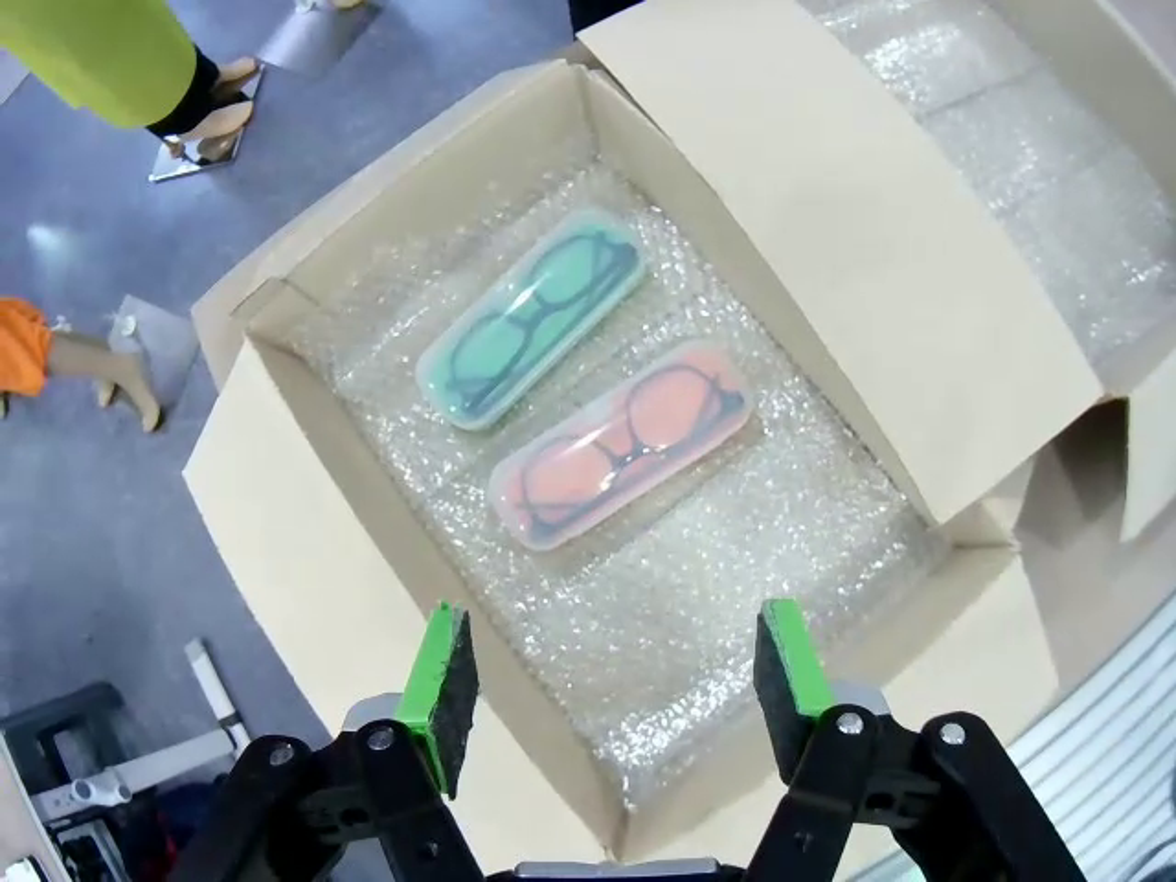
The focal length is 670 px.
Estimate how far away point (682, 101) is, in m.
0.37
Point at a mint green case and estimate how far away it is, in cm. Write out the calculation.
Location: (530, 318)
Edges: (436, 409), (625, 227)
Size in the image = sqrt((625 - 436)**2 + (409 - 227)**2) = 262 px
Actual size ~ 17.5 cm
Distance = focal length * actual size / size in the image = 670 * 17.5 / 262 = 44.8 cm
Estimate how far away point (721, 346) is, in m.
0.41
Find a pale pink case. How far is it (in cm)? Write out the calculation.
Location: (625, 443)
Edges: (502, 523), (736, 371)
Size in the image = sqrt((736 - 502)**2 + (523 - 371)**2) = 279 px
Actual size ~ 17.6 cm
Distance = focal length * actual size / size in the image = 670 * 17.6 / 279 = 42.3 cm
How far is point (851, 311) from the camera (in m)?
0.34
